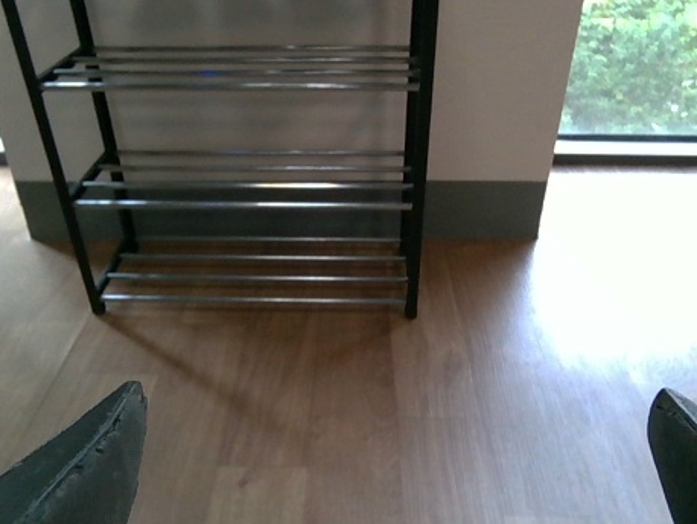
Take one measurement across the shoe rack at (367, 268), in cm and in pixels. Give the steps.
Physical span ≈ 54.0 cm
Opposite edges: (31, 106), (431, 106)
Span in pixels = 431 - 31 = 400 px
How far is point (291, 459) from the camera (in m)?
0.72
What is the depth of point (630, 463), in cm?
71.4
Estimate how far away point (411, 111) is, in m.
1.01
